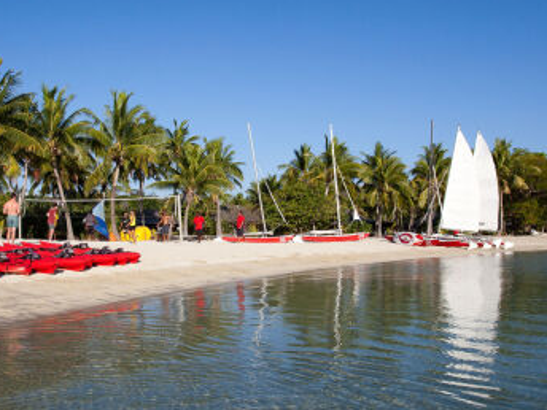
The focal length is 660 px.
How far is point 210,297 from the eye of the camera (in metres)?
17.1

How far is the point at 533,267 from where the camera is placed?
28.8 metres

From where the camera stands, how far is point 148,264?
75.5 feet

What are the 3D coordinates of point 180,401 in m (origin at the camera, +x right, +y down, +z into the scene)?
(-1.00, 2.12, 7.27)

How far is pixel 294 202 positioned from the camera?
4626 cm

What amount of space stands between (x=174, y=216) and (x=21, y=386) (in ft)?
111

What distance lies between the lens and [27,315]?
1350 centimetres

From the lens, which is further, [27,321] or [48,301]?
[48,301]

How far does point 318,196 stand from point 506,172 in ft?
72.0

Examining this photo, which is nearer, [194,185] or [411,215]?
[194,185]

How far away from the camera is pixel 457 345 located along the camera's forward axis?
33.5ft

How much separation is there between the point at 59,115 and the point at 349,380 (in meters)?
29.1

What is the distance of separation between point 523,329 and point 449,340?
6.65ft

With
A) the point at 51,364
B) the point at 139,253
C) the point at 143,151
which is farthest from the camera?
the point at 143,151

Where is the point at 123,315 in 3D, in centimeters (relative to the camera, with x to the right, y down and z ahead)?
(-308, 227, 1383)

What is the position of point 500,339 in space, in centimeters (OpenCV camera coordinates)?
(376, 222, 1081)

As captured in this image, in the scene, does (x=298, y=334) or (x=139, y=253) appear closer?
(x=298, y=334)

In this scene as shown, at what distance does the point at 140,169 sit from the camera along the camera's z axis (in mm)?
39299

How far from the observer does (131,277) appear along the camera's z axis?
2010 centimetres

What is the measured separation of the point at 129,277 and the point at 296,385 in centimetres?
1291

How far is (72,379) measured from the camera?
27.2 feet

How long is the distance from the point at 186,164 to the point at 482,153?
731 inches

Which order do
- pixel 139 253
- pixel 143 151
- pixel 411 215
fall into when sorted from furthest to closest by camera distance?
pixel 411 215 → pixel 143 151 → pixel 139 253
